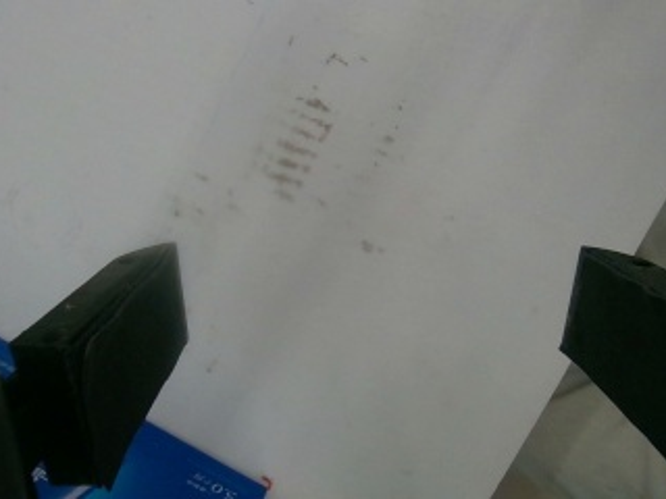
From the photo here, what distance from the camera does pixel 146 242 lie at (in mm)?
323

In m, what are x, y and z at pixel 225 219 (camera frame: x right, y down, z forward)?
(-0.076, -0.021, 0.319)

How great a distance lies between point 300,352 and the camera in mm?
321

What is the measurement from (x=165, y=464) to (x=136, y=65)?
0.27 metres

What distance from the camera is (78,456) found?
0.07 m

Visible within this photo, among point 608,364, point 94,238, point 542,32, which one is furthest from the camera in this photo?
point 94,238

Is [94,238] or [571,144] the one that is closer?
[571,144]

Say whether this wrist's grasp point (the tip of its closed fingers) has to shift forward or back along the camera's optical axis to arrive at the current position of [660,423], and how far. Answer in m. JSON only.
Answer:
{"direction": "back", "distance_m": 0.041}

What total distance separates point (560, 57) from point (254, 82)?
0.678 feet

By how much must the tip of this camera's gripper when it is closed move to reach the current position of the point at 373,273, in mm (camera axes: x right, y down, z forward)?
(19, 9, 202)

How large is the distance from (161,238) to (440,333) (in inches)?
8.22

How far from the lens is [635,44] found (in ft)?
0.98

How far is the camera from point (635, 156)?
0.30 m

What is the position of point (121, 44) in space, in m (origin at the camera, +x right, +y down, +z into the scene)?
(-0.149, -0.145, 0.316)

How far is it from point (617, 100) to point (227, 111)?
263 mm

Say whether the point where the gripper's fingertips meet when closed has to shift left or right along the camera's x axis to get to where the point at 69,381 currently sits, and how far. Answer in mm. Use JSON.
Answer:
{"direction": "left", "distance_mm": 45}

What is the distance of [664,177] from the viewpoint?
0.30 meters

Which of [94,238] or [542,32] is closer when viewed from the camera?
[542,32]

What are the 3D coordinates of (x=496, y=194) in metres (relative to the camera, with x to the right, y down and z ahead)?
(0.111, -0.037, 0.308)

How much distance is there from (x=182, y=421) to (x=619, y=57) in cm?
39.4

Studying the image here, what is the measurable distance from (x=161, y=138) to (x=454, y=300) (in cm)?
23.5

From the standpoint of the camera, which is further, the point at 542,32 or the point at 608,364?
the point at 542,32

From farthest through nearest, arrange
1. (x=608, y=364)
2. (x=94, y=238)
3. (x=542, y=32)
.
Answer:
(x=94, y=238) > (x=542, y=32) > (x=608, y=364)

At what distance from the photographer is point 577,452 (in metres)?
0.44

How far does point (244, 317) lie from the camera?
1.056 ft

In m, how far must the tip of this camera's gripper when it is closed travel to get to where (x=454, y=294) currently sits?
0.21

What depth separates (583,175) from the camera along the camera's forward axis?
30.5cm
